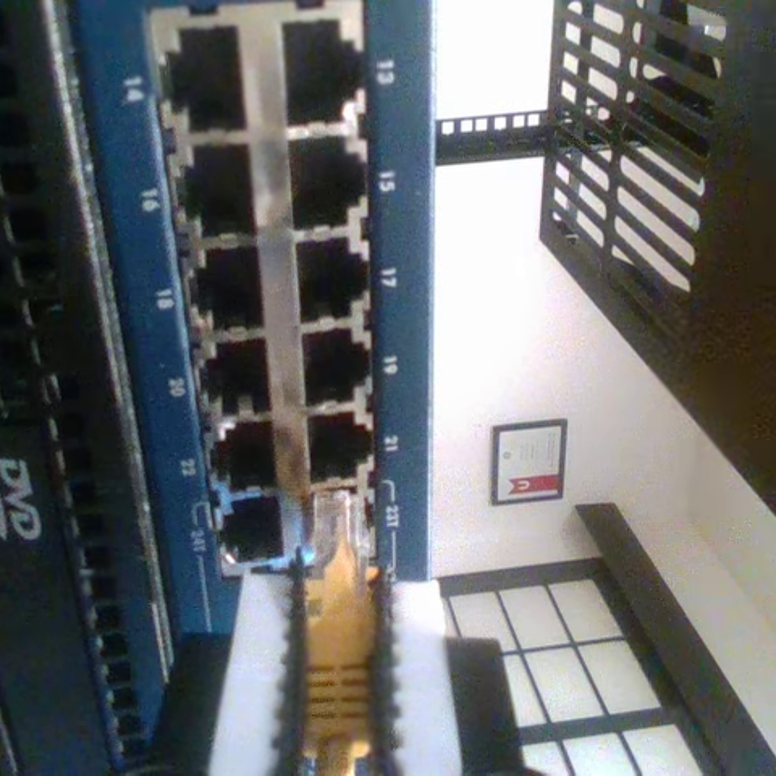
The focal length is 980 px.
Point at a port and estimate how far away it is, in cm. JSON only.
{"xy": [335, 362], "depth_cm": 15.0}
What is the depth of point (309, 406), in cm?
15.1
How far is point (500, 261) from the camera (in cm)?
496.9
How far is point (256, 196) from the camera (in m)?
0.133
